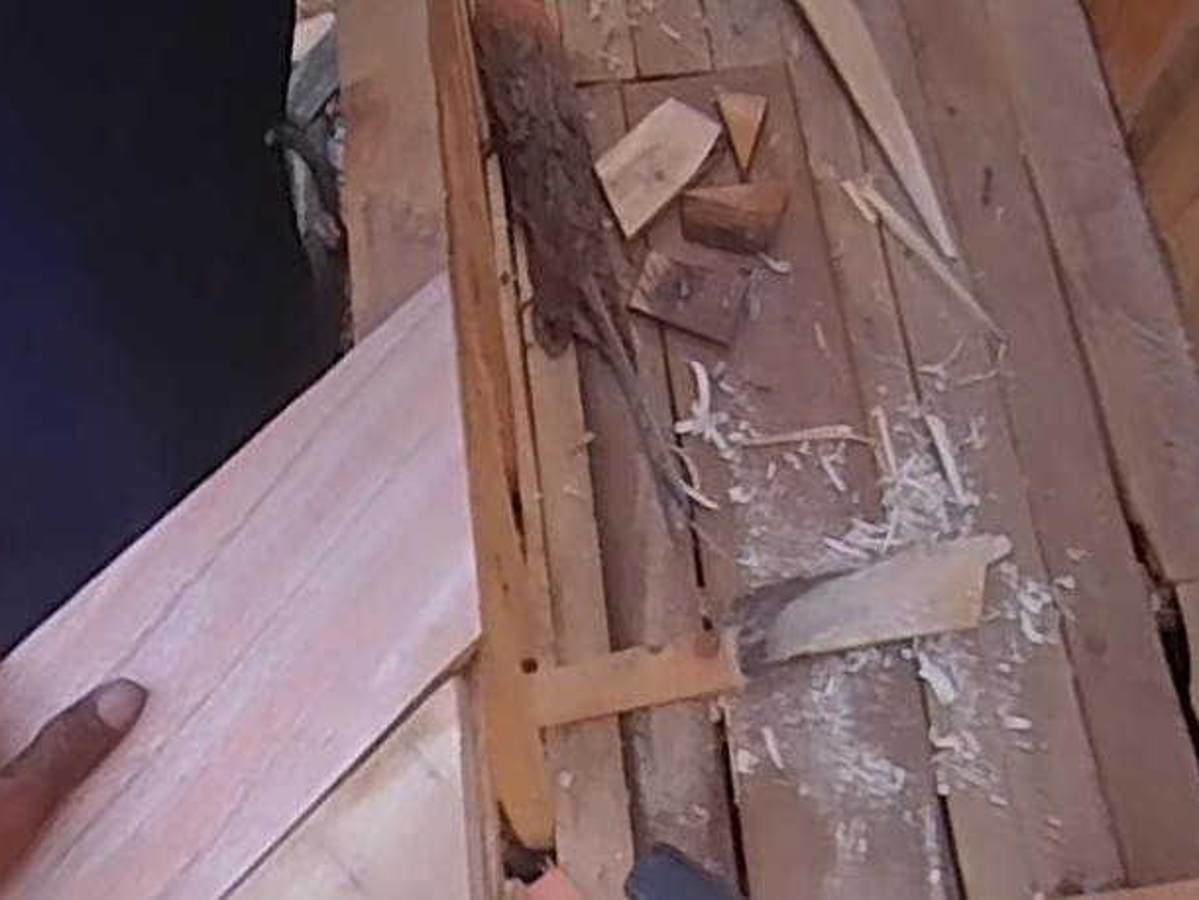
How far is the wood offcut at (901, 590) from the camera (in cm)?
125.9
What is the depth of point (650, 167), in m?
1.444
